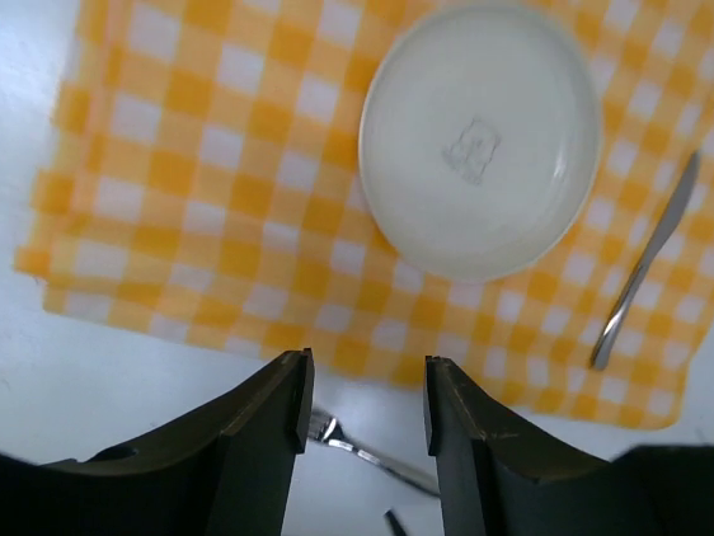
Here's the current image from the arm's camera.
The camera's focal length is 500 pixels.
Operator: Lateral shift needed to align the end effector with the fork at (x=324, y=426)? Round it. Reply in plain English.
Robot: My estimate is 5 centimeters to the left.
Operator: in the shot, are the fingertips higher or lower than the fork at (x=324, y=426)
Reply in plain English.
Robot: In the shot, the fingertips appear higher than the fork at (x=324, y=426).
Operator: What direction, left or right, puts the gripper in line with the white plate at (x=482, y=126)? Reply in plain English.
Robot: Easy: right.
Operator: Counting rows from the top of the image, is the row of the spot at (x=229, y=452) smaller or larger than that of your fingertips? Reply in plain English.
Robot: The row number is larger for the spot at (x=229, y=452).
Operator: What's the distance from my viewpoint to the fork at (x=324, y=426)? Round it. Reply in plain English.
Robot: About 42 centimeters from the camera.
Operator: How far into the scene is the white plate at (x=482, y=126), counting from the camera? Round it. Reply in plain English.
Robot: The camera is 38 centimeters from the white plate at (x=482, y=126).
